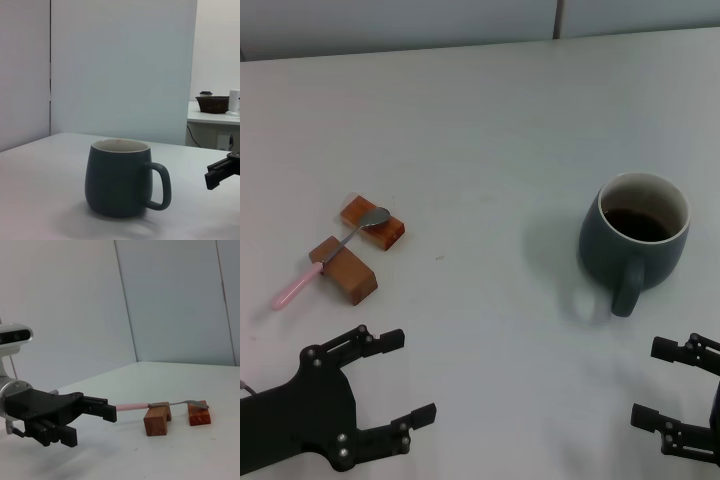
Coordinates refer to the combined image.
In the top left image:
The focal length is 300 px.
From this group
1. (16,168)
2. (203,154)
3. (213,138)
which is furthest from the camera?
(213,138)

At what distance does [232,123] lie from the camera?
6.525 feet

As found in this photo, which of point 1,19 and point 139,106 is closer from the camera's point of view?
point 1,19

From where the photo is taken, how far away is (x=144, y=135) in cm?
84.9

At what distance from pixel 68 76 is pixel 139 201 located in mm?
547

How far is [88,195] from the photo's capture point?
41.1 cm

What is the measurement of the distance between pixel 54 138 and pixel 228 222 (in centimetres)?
55.5

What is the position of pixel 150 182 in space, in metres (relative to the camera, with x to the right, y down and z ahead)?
(0.040, 0.083, 0.405)

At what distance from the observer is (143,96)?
824 mm

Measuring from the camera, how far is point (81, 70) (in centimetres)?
84.9

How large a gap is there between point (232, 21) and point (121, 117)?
6.523ft

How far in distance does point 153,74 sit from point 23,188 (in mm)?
460

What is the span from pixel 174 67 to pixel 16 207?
0.529 m

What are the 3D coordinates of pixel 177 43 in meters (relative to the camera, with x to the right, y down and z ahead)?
(0.144, -0.194, 0.768)

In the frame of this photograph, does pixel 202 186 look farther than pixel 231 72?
No

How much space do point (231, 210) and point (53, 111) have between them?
60.9 centimetres

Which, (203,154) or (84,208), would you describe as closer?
(84,208)

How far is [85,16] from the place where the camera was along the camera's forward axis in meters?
0.810

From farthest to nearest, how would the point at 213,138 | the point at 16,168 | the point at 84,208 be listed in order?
the point at 213,138
the point at 16,168
the point at 84,208

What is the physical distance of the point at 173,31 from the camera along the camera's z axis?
76.3cm

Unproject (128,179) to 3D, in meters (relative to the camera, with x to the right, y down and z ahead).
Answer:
(0.011, 0.076, 0.387)

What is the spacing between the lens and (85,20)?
2.666 ft

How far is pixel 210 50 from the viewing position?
8.370 feet
